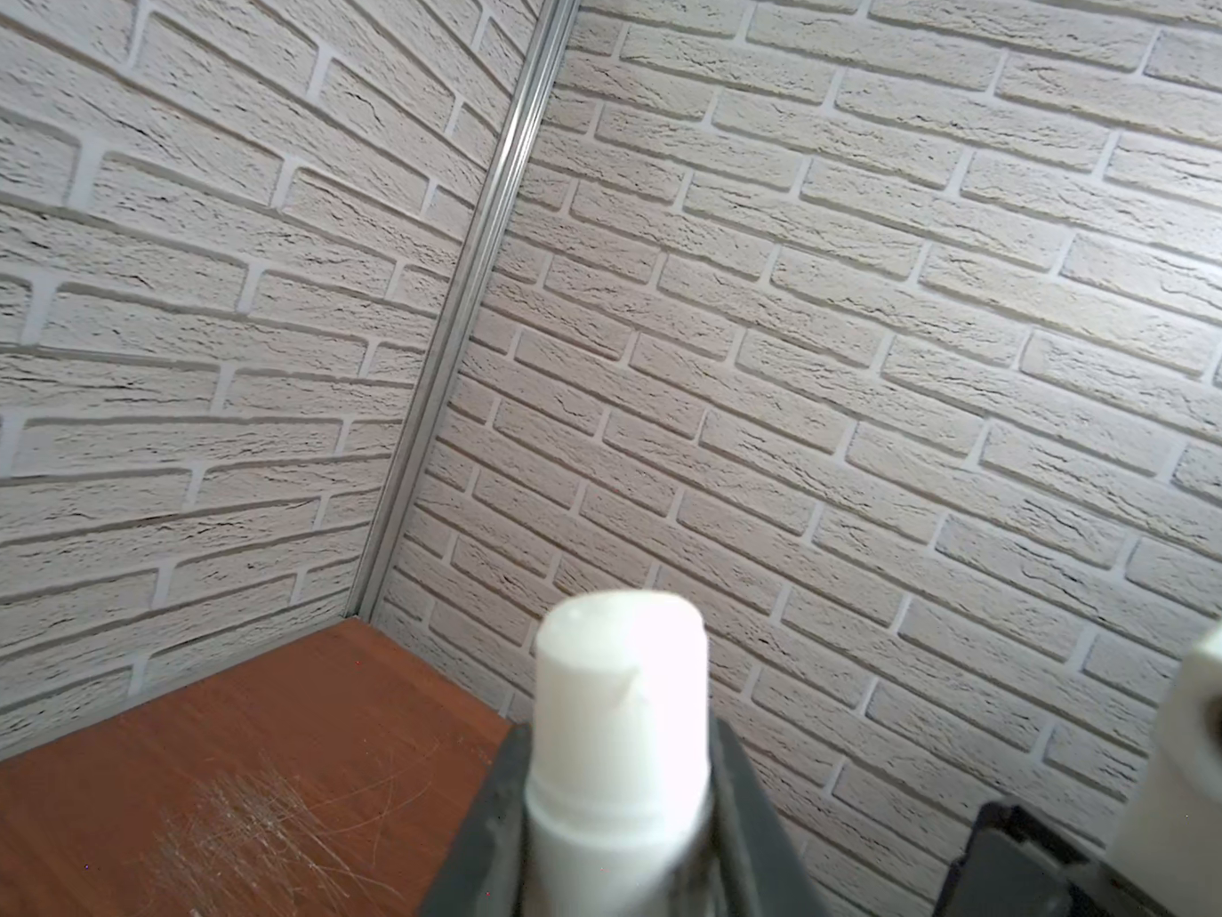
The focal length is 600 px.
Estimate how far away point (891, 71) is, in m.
0.631
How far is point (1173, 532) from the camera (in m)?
0.559
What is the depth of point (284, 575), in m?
0.712
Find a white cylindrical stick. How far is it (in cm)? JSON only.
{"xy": [615, 792], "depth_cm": 7.2}
